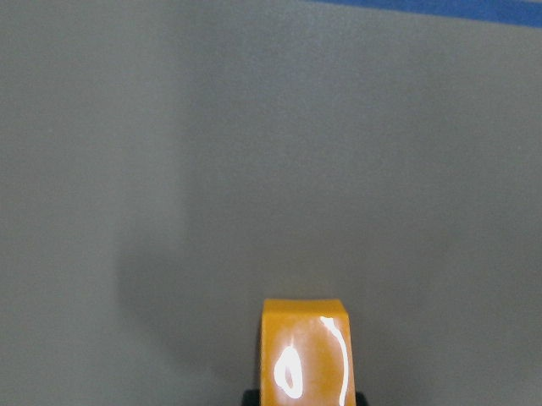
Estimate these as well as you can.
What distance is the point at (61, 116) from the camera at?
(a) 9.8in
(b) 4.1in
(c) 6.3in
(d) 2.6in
c

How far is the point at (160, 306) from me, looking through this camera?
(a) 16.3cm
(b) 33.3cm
a

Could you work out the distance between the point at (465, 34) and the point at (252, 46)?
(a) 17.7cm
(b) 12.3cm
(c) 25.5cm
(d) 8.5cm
d

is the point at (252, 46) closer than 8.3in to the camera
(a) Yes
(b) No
a

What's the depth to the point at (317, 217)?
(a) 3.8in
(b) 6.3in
b

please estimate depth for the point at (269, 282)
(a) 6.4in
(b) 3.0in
a

